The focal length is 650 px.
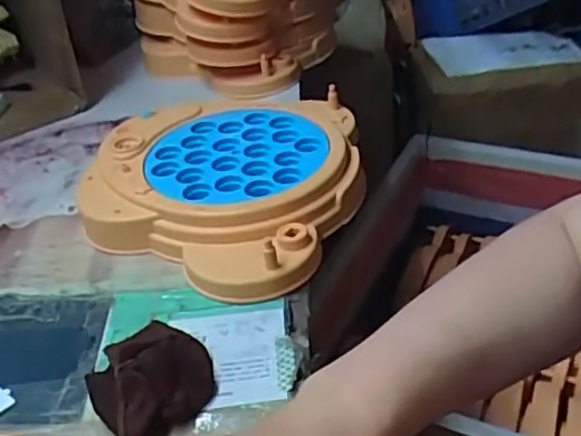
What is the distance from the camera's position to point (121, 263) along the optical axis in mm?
539

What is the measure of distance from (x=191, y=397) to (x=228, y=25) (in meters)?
0.456

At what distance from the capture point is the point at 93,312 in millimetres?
492

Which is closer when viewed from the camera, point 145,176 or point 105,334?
point 105,334

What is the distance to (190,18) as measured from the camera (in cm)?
73.0

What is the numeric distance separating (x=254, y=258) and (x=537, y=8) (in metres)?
1.285

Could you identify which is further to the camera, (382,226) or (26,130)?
(382,226)

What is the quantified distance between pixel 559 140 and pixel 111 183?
3.364 feet

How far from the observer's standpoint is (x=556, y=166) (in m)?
1.182

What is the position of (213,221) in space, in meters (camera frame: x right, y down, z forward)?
(-0.061, 0.004, 0.513)

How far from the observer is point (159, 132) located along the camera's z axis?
627 millimetres

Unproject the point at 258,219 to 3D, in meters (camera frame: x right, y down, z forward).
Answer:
(-0.025, 0.002, 0.511)

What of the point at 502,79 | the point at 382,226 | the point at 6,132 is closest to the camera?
the point at 6,132

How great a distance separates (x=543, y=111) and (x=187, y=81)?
2.547 feet

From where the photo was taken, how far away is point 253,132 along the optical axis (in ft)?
2.017

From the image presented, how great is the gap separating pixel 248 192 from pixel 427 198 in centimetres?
72.1

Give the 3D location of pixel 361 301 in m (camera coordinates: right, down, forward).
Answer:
(0.116, 0.137, 1.056)

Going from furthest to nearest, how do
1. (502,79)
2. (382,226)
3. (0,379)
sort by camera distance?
(502,79)
(382,226)
(0,379)

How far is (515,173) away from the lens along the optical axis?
1.223 metres

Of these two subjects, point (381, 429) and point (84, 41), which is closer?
point (381, 429)

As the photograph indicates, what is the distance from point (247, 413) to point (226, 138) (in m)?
0.294

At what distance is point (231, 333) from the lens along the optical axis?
0.458 meters

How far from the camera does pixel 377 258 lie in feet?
3.616
